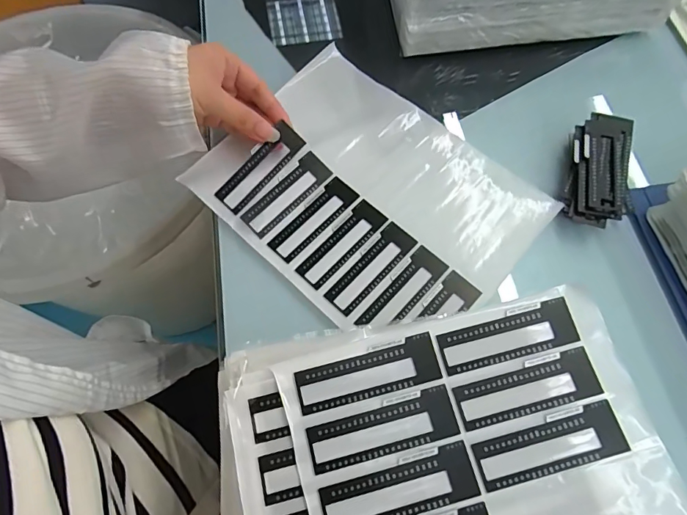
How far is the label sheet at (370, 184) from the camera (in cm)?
36.8
